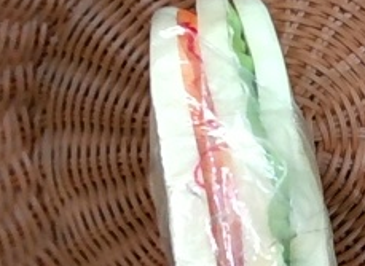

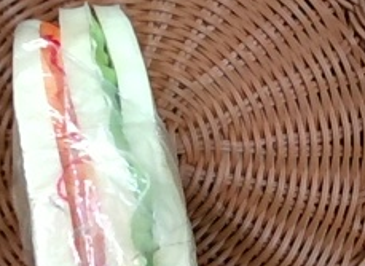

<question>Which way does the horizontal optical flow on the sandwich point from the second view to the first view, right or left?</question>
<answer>Right.</answer>
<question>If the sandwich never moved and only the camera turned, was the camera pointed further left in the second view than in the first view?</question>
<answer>No.</answer>
